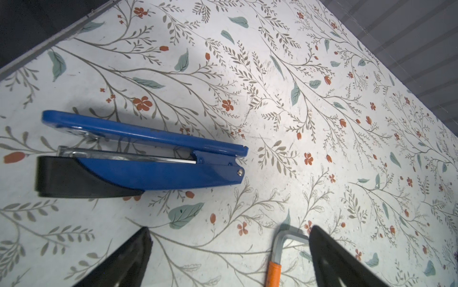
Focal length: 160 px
Query: The gripper should point straight at the blue stapler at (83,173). How far must it move in each in-plane direction?
[A] left by 0.096 m; down by 0.023 m
[B] left by 0.096 m; up by 0.023 m
[C] right by 0.096 m; up by 0.023 m
[D] right by 0.096 m; down by 0.023 m
Result: [B] left by 0.096 m; up by 0.023 m
Query: how far to the orange-handled pick from the fingertips
[A] 0.114 m
[B] 0.168 m
[C] 0.250 m
[D] 0.077 m
Result: [A] 0.114 m
Query: Along the tool's pointing axis, how far past the tip is the blue stapler?
[A] 0.096 m
[B] 0.027 m
[C] 0.014 m
[D] 0.051 m
Result: [B] 0.027 m
